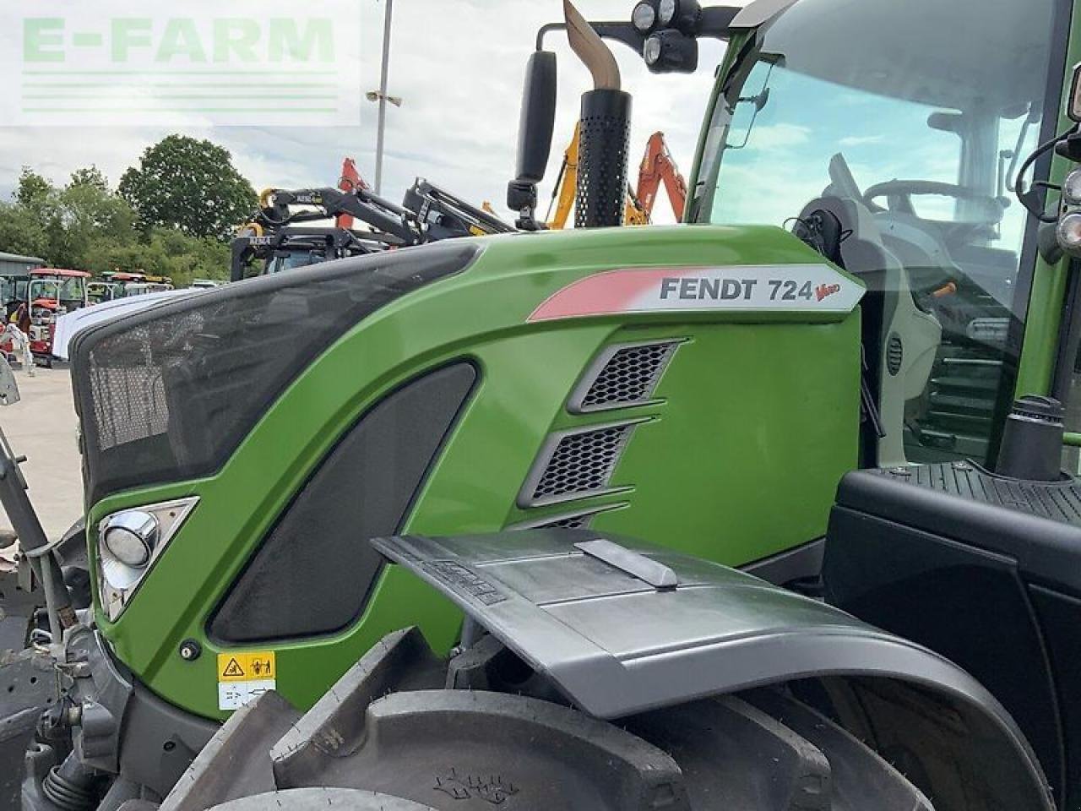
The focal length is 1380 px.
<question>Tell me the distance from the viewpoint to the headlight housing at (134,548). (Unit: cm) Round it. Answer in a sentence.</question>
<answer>The camera is separated from the headlight housing at (134,548) by 321 cm.</answer>
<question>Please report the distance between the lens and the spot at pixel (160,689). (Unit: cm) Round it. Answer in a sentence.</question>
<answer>The distance from the camera to the spot at pixel (160,689) is 324 cm.</answer>
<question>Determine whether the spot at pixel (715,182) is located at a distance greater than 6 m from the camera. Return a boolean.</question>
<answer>False</answer>
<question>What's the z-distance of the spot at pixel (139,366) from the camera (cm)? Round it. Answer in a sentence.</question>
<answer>In this image, the depth of the spot at pixel (139,366) is roughly 329 cm.</answer>
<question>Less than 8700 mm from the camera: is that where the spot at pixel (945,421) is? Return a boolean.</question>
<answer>True</answer>
